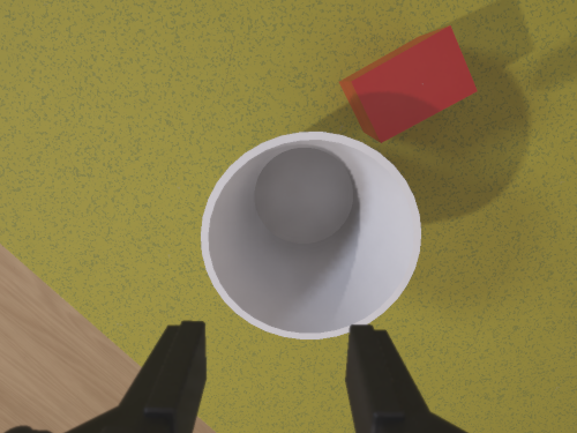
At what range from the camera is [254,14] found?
0.736ft

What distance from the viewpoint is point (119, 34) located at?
22.7 centimetres

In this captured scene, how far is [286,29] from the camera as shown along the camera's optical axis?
8.91 inches

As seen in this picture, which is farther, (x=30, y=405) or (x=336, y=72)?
(x=30, y=405)

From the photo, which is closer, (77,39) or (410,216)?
(410,216)

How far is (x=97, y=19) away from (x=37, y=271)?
150 mm

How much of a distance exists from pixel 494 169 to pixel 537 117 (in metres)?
0.035

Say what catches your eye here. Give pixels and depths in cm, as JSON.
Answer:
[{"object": "block", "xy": [409, 84], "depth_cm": 19.0}, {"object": "cup", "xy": [311, 234], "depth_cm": 25.5}]

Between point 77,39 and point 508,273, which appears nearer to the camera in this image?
point 77,39

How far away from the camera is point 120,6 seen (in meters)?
0.223

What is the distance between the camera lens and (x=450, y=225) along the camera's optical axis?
0.258 metres

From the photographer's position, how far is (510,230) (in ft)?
0.849

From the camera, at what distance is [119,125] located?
0.240 meters

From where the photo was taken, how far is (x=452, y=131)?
0.793ft

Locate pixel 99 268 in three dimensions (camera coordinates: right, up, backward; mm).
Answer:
(-113, -31, -264)

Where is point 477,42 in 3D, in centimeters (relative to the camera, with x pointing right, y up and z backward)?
(9.8, 9.1, -22.9)

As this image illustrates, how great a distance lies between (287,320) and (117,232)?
12.4cm

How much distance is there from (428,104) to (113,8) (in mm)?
163
